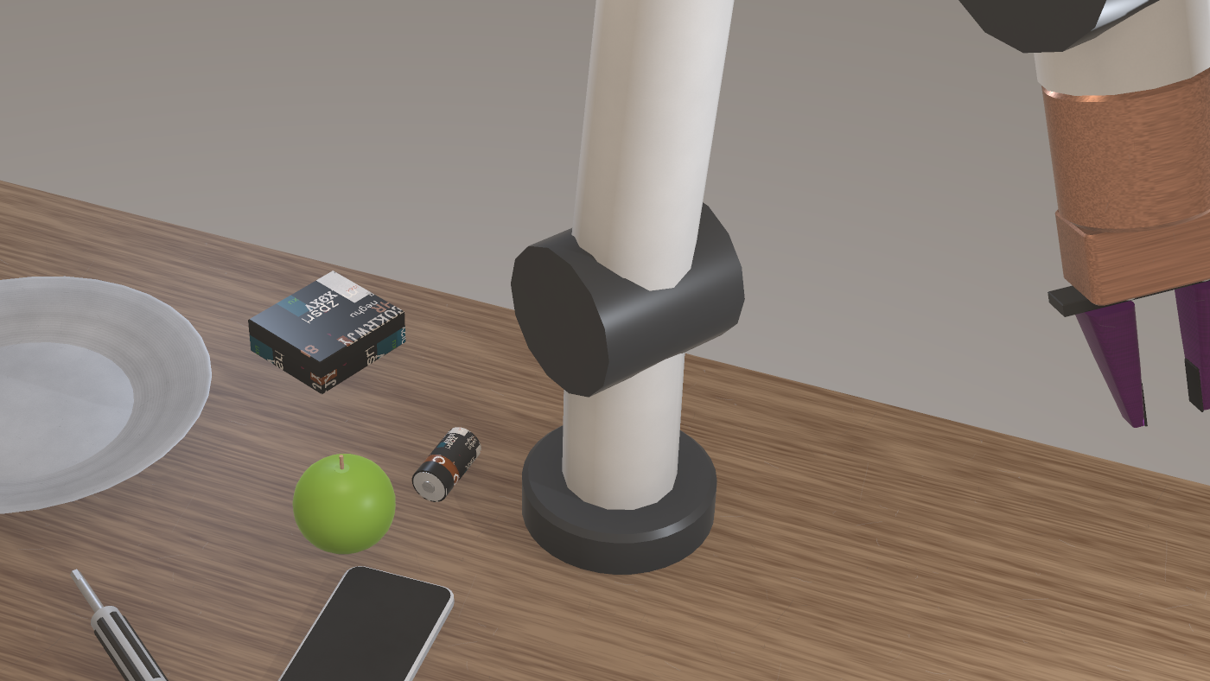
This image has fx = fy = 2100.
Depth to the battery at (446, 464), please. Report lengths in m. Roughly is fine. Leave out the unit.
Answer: 1.4
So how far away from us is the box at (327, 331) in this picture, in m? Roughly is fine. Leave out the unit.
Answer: 1.5
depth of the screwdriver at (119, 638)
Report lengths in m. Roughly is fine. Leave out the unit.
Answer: 1.3
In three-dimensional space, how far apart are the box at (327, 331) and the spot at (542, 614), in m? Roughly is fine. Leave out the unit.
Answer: 0.3
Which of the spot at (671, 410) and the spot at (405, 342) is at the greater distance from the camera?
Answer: spot at (405, 342)
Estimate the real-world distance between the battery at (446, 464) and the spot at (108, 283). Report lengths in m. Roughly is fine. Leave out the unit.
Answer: 0.3
